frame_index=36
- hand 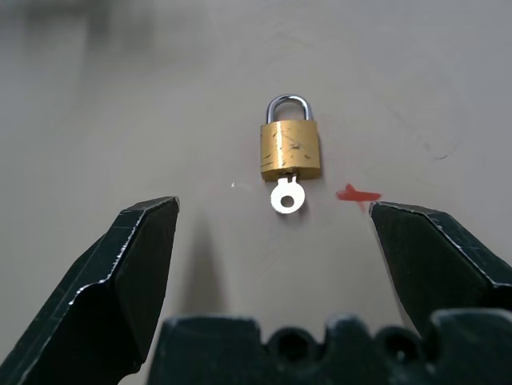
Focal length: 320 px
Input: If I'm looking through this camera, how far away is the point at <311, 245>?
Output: I'd say 12.2 cm.
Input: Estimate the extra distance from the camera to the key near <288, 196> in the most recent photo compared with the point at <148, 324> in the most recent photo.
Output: Roughly 5.2 cm farther from the camera.
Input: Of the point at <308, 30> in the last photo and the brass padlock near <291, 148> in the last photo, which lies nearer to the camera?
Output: The brass padlock near <291, 148> in the last photo, I think.
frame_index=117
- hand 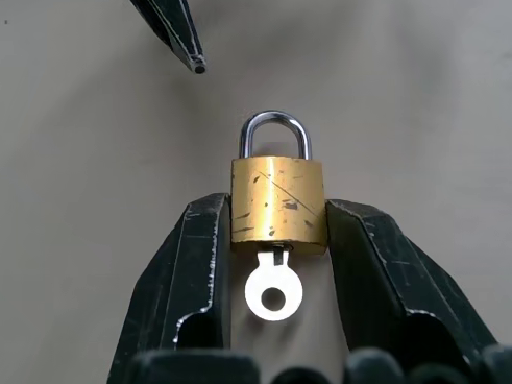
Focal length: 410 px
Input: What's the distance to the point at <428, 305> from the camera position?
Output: Close to 6.4 cm.
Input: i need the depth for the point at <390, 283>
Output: It's roughly 6.7 cm from the lens.
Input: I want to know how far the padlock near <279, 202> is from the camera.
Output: I'd estimate 9.7 cm.
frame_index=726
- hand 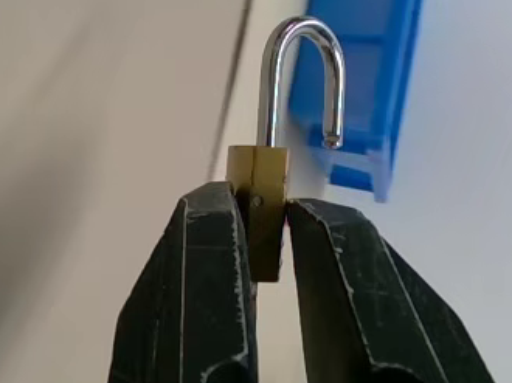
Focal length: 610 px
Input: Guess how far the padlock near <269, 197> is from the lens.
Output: Looks like 10.5 cm.
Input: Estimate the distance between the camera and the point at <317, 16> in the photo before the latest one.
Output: About 15.5 cm.
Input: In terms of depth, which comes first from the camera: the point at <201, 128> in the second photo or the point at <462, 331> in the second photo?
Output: The point at <462, 331> in the second photo, I think.
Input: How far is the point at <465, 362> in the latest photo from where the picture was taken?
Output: 6.6 cm from the camera.
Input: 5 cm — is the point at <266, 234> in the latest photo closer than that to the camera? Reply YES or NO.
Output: NO
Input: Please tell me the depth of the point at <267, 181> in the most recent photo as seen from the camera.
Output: I'd estimate 10.6 cm.
